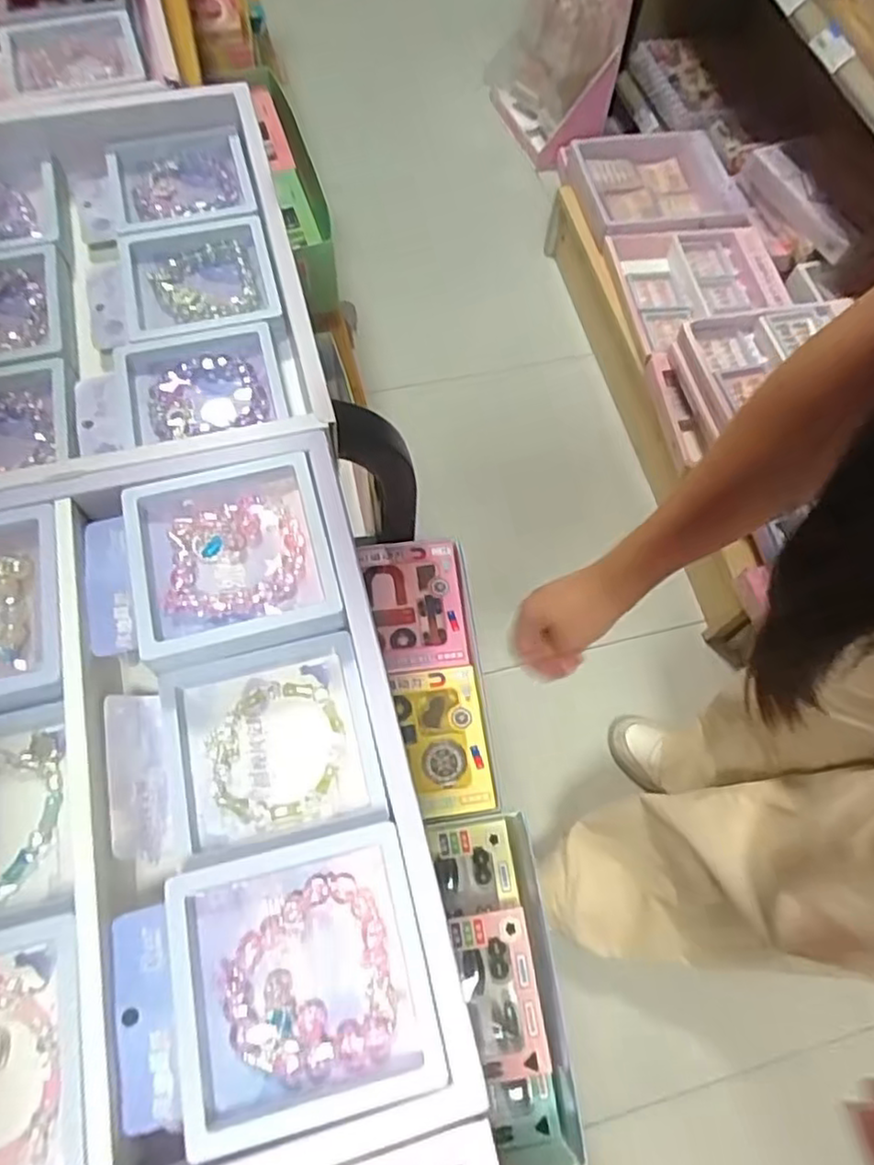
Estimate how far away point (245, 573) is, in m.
0.316
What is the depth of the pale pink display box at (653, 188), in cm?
124.7
